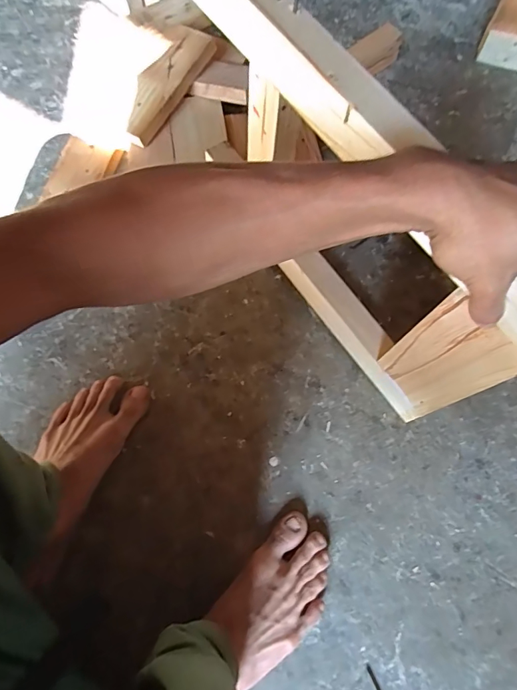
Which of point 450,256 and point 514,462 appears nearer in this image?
point 450,256

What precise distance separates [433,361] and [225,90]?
52.6cm

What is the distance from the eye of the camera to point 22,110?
752 millimetres

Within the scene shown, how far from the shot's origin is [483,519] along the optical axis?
506mm

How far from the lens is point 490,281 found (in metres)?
0.27

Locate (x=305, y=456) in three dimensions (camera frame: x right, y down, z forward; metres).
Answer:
(0.059, 0.136, 0.536)

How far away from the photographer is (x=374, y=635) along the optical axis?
18.44 inches

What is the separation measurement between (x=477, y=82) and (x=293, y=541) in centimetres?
81.8

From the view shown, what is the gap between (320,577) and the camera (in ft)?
1.55

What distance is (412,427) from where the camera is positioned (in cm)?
54.4

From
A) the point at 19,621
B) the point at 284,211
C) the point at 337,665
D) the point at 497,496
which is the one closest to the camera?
the point at 284,211

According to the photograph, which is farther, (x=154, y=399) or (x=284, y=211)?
(x=154, y=399)

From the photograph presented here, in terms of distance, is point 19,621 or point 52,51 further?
point 52,51

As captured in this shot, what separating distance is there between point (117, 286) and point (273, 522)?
351 mm

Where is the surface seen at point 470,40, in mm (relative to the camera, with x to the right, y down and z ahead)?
(397, -567, 804)

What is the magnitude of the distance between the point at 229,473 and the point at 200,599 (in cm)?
13.4

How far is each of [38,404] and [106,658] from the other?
0.29 m

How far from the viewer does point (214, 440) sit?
0.55 metres

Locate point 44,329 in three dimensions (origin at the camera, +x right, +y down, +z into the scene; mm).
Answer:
(-278, -20, 604)

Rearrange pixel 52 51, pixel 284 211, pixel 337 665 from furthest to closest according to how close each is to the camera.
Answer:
pixel 52 51 → pixel 337 665 → pixel 284 211

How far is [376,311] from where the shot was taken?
0.60 meters

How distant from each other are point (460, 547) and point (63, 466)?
45.2 cm

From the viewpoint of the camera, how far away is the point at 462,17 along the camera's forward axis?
32.66 inches
